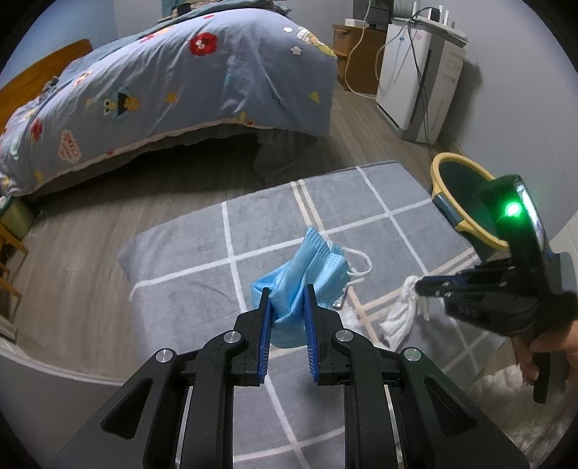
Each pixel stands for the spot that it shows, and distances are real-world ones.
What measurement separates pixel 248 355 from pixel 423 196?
1.301 feet

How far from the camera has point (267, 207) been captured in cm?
33.6

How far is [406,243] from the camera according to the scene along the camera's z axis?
11.77 inches

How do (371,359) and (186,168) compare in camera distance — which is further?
(186,168)

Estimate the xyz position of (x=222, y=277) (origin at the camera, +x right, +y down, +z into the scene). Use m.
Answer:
(-0.084, 0.054, 0.272)

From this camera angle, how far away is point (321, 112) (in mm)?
540

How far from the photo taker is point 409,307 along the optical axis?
0.698 ft

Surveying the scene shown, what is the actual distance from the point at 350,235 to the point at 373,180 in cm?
13.5

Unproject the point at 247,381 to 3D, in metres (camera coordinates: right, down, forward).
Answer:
(-0.014, 0.048, 0.061)

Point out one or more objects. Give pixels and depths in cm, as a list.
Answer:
- blue cartoon-print cover (180, 90): 46.2 cm
- bin (444, 173): 41.6 cm
- crumpled blue face mask (311, 264): 13.0 cm
- grey checked rug (180, 290): 25.9 cm

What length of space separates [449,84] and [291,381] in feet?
3.81

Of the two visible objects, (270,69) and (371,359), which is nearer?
(371,359)

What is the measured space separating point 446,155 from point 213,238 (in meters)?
0.50

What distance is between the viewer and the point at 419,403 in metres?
0.04

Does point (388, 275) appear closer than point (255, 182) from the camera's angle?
Yes

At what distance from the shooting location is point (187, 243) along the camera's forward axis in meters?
0.30

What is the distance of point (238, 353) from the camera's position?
0.07 metres

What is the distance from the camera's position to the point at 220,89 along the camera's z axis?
0.48 m
